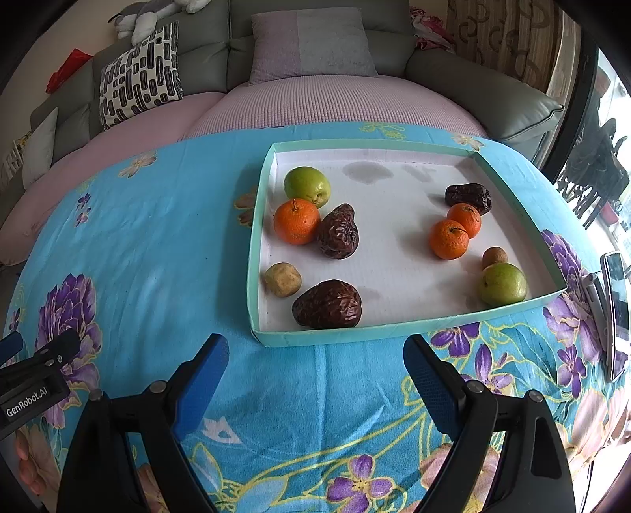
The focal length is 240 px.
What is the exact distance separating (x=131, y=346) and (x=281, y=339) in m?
0.138

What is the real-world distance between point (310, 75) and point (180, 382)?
80.8 cm

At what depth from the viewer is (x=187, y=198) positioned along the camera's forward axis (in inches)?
10.14

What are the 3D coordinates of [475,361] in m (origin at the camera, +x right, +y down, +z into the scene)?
(0.122, 0.068, 0.144)

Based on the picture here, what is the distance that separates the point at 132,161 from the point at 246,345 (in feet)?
1.441

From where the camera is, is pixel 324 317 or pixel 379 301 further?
pixel 379 301

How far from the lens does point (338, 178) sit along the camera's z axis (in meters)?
0.258

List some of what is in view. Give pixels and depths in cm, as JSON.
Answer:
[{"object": "small tan fruit", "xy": [282, 279], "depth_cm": 16.5}, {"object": "green fruit", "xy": [502, 283], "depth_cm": 14.4}, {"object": "shallow teal-rimmed tray", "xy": [454, 318], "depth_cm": 13.7}, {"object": "date", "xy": [468, 198], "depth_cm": 21.0}, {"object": "small brown fruit", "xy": [494, 257], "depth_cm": 17.1}, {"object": "blue floral cloth", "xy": [150, 237], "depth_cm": 22.5}]

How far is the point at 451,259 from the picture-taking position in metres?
0.193

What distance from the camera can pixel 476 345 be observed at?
151 millimetres

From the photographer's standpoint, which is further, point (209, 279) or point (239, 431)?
point (209, 279)

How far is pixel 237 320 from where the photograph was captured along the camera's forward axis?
170mm

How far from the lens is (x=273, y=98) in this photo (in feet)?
1.452

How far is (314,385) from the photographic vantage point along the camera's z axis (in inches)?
5.67

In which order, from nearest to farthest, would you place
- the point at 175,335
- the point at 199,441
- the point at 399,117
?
the point at 199,441, the point at 175,335, the point at 399,117

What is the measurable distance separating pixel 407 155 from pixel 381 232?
0.481 feet

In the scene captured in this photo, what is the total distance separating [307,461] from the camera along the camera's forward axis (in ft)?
0.377

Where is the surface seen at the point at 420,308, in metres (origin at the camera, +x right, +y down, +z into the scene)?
(0.080, 0.028, 0.170)
